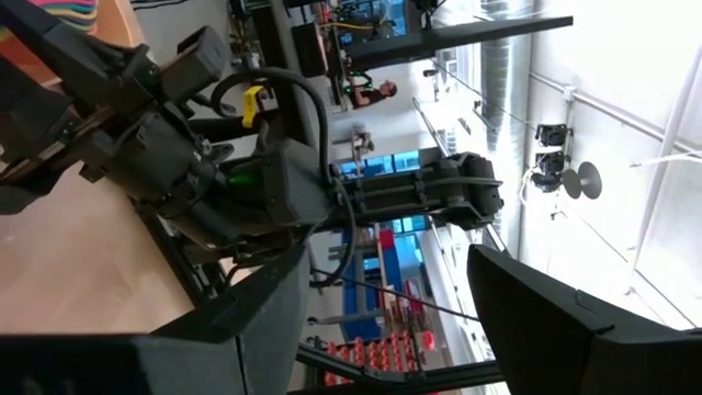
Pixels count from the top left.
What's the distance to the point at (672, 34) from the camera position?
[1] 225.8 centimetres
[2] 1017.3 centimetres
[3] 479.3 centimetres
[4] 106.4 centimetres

1

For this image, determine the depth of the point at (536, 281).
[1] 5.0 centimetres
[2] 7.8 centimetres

2

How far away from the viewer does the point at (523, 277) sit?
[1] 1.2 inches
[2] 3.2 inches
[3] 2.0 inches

2

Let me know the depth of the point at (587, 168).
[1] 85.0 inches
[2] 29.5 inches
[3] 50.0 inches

1

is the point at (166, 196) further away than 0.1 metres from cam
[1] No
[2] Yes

2

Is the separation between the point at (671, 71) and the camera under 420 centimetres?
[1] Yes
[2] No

1

